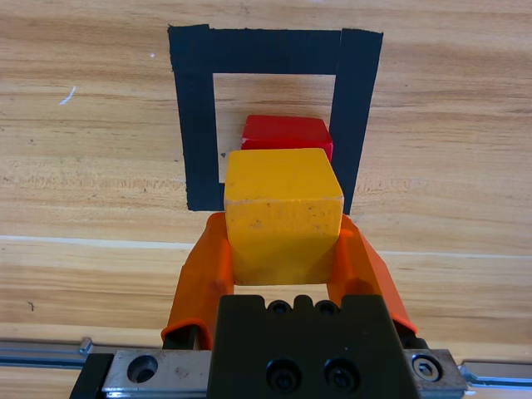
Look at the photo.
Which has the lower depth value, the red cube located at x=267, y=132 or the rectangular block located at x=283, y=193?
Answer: rectangular block
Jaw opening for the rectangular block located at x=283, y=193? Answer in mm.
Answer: 39
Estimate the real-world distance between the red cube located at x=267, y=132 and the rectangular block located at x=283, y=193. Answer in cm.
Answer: 5.0
